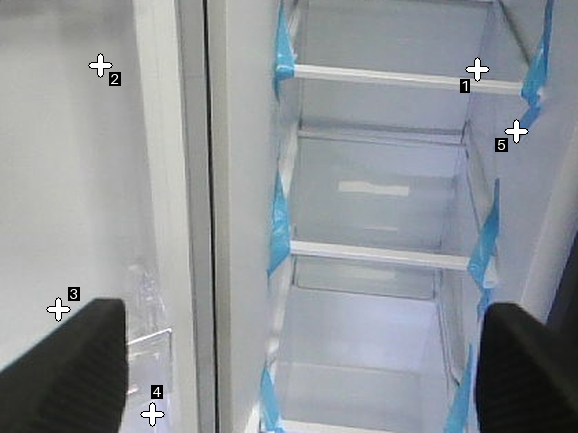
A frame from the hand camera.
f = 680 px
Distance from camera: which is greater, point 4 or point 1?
Point 1.
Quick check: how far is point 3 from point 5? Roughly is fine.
54cm.
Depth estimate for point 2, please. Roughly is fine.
49cm.
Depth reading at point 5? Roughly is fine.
79cm.
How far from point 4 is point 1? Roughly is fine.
67cm.
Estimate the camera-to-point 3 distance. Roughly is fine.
59cm.
